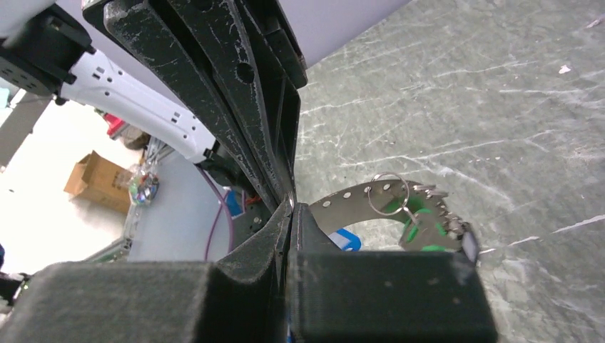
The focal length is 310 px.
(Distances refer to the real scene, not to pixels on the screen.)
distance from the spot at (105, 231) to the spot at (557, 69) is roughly 302.2cm
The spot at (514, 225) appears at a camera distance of 32.5cm.
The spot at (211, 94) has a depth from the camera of 14.3cm.
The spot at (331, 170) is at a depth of 51.9cm.
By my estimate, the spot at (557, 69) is 37.6cm from the camera.
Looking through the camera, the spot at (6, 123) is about 69.3cm away.
